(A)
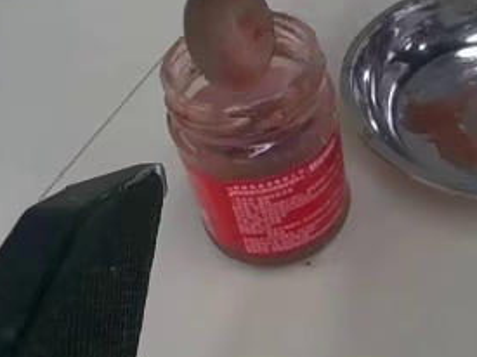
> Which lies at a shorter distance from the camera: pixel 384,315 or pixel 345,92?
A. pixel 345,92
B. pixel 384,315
B
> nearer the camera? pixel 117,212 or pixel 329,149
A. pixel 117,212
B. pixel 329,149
A
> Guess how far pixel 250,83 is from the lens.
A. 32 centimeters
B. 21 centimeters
B
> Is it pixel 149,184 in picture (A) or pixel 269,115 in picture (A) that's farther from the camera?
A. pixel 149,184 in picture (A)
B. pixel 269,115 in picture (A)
B
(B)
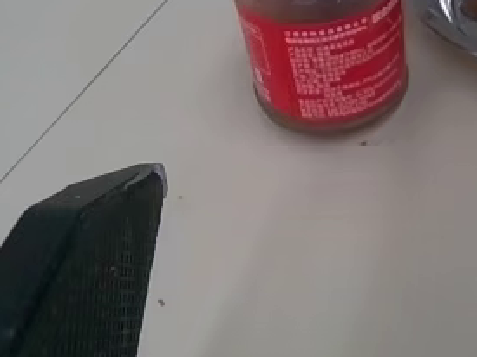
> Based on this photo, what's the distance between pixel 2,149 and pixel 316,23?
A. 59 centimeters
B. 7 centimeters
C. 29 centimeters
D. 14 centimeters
D
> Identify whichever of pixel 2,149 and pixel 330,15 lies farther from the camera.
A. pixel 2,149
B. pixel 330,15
A
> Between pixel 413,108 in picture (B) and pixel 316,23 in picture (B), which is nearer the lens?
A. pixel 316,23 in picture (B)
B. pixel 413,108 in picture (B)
A
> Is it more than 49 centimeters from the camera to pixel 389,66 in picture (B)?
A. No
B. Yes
A
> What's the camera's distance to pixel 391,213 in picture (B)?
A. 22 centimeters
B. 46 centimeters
A
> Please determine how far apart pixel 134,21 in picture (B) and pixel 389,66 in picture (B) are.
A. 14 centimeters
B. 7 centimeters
A
